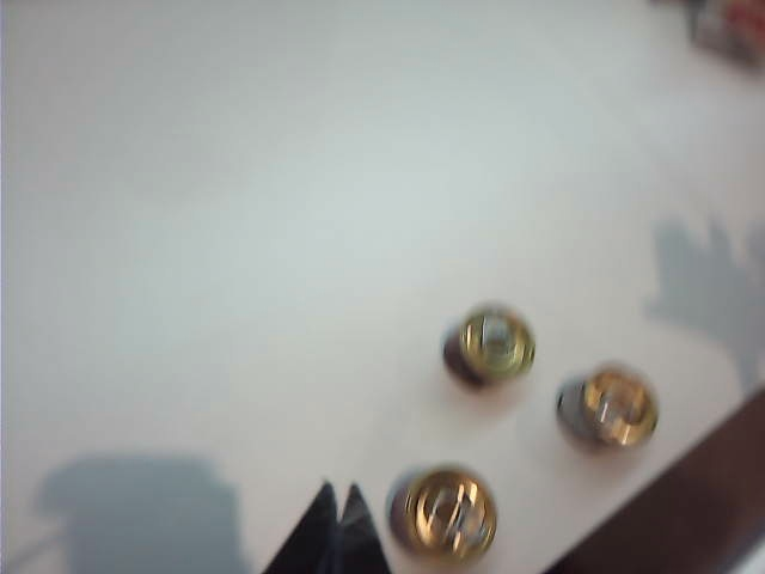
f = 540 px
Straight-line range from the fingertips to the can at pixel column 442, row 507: 0.240 metres.
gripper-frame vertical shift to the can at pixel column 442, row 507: 0.184 metres down.
